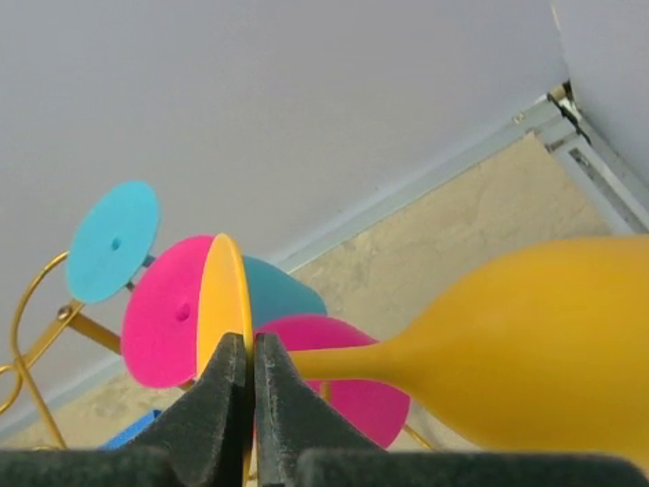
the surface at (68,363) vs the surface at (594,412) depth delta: 23.3 inches
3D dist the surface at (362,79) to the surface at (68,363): 20.6 inches
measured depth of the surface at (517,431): 6.8 inches
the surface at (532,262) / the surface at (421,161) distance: 20.0 inches
